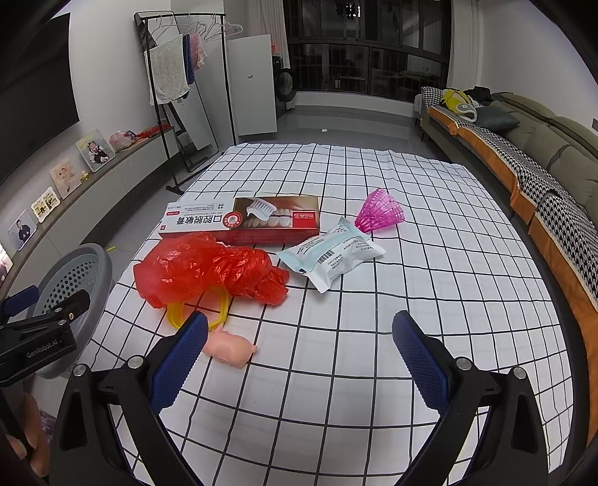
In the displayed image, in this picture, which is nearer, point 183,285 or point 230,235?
point 183,285

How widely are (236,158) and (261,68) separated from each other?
1454mm

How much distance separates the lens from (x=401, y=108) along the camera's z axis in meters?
2.477

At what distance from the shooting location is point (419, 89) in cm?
231.7

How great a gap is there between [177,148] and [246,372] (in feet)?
5.294

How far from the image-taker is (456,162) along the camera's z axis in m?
1.205

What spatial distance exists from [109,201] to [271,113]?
139.2 centimetres

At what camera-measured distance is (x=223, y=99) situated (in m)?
1.439

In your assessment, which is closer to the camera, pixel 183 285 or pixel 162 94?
pixel 183 285

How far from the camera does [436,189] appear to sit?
404 millimetres

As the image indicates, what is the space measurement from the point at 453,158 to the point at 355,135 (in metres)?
1.028

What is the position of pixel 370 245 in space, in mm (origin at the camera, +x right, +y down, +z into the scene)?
(87, -12, 276)

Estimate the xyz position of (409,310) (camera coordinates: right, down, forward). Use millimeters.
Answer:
(119, 60, 226)

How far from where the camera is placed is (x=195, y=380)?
0.179 meters

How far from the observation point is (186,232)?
261 millimetres

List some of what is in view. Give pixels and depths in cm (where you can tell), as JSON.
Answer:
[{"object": "white-blue wrapper pack", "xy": [333, 254], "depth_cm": 24.0}, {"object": "checked table", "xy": [374, 374], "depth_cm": 18.1}, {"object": "pink plastic shuttlecock cup", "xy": [379, 211], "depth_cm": 29.5}, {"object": "pink toy pig", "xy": [230, 348], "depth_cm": 17.9}, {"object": "yellow ring", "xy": [224, 305]}, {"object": "crumpled red plastic bag", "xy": [209, 269], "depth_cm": 19.3}]

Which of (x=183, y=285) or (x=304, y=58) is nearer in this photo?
(x=183, y=285)

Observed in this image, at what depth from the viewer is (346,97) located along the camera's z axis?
2.544 metres
